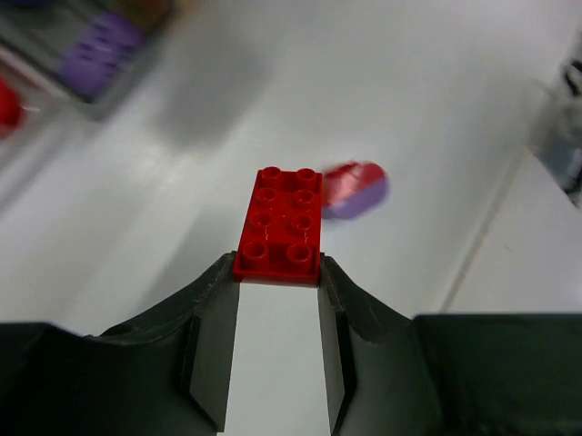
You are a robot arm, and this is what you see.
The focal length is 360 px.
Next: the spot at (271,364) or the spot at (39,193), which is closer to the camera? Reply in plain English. Weighing the spot at (271,364) against the spot at (39,193) for camera distance, the nearer is the spot at (39,193).
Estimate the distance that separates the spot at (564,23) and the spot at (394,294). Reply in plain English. A straight line from the spot at (564,23) to the spot at (394,294) would be 0.439 m long.
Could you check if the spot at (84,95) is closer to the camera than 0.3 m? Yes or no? Yes.
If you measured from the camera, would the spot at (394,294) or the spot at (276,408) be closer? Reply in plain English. Comparing how far the spot at (394,294) and the spot at (276,408) are from the camera, the nearer is the spot at (276,408).
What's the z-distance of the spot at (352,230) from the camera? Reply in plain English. The camera sees the spot at (352,230) at a depth of 0.333 m.
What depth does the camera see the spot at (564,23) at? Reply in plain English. The camera is separated from the spot at (564,23) by 0.469 m.
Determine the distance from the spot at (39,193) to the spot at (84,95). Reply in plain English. The actual distance between the spot at (39,193) and the spot at (84,95) is close to 0.086 m.
